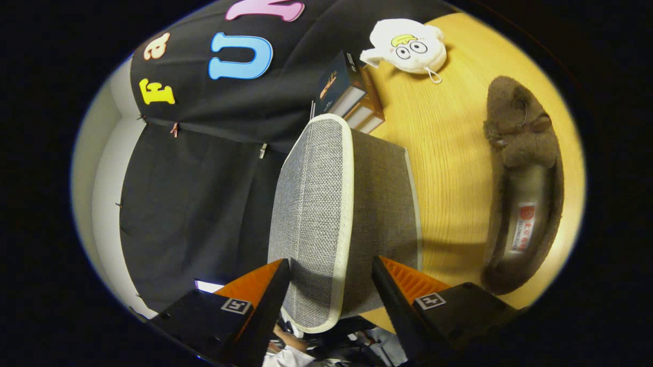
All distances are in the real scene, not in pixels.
line length pixel (x=246, y=152) to pixel (x=259, y=182) ... 26.2 cm.
pixel (x=259, y=182) range from camera ... 112.8 cm.
camera range to pixel (x=226, y=268) ... 92.5 cm.
dist pixel (x=276, y=118) to pixel (x=479, y=163) ... 100.3 cm.
distance from camera to pixel (x=276, y=118) ... 94.1 cm.
camera depth of pixel (x=479, y=163) ... 16.1 cm.
farther object (pixel (x=246, y=152) | pixel (x=400, y=253)) ... Pixel (x=246, y=152).
